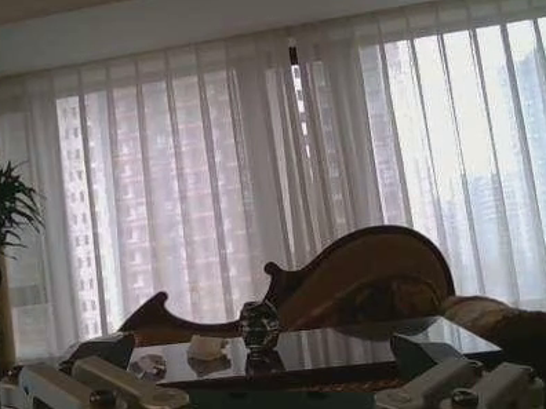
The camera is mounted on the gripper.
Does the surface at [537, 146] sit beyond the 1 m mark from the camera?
Yes
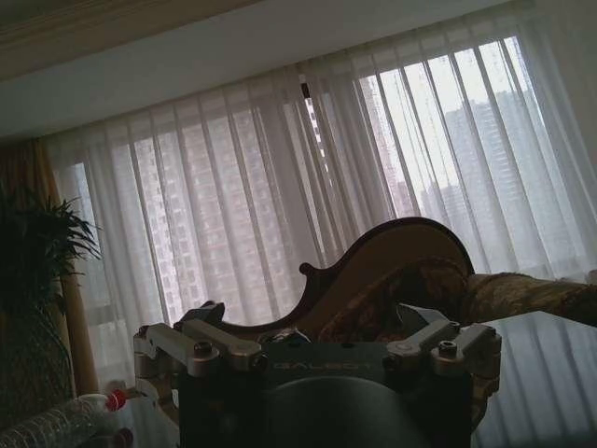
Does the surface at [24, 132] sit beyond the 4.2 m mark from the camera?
No
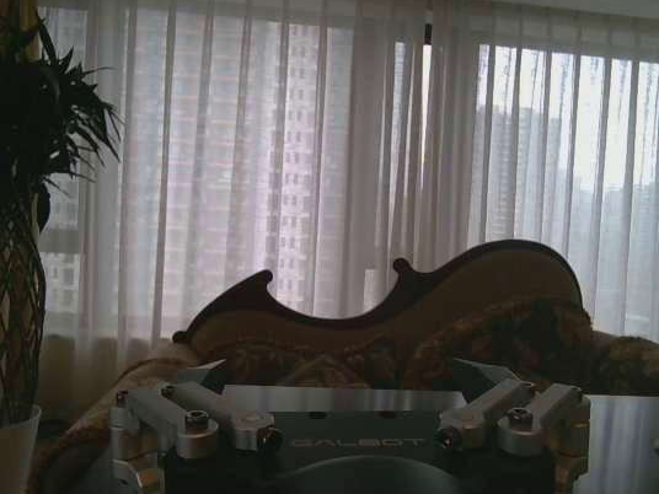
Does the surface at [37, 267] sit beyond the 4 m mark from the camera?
No
